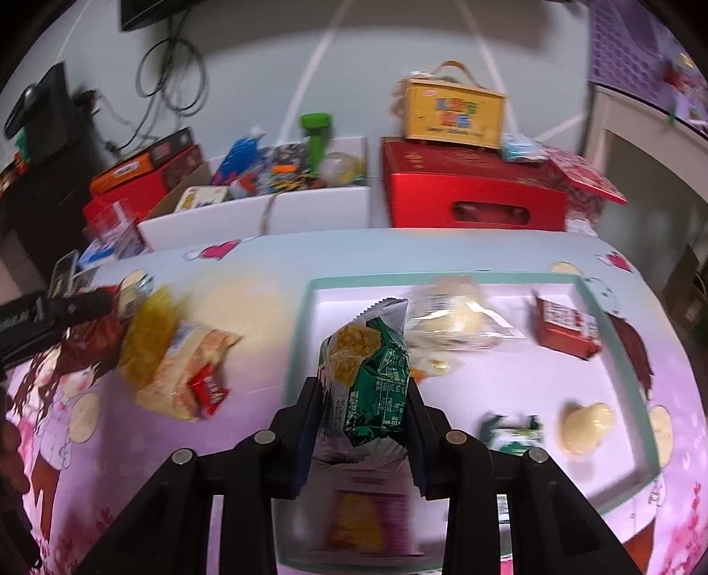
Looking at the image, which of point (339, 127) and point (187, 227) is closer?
point (187, 227)

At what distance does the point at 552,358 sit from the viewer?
20.0 centimetres

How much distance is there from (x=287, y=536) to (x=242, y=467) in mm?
130

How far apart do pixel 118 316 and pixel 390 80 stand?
65.6 centimetres

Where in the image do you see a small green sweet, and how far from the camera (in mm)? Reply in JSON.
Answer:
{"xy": [515, 429], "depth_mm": 141}

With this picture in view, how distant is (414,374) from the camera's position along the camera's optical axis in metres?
0.186

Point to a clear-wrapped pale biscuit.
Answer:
[456, 313]

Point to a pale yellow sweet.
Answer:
(585, 424)

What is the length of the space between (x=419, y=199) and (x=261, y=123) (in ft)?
1.460

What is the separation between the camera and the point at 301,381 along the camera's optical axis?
20.2 cm

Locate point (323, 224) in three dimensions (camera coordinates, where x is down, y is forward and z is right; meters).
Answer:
(-0.091, 0.399, -0.043)

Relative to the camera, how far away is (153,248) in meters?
0.419

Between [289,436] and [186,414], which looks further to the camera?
[186,414]

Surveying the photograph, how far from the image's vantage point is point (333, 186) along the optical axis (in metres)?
0.450

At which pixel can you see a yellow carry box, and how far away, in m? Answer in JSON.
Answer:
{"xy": [453, 111], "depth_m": 0.448}

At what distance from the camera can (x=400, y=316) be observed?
0.115 meters

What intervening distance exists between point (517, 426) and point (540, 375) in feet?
0.178

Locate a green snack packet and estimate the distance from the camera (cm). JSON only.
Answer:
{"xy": [367, 377], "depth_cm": 9.5}

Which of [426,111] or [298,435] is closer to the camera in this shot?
[298,435]

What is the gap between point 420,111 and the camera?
457 mm

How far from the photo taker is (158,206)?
0.442 m

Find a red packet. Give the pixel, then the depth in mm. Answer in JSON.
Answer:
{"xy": [565, 327], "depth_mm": 194}

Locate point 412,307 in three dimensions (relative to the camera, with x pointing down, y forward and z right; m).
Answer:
(0.013, 0.188, 0.040)
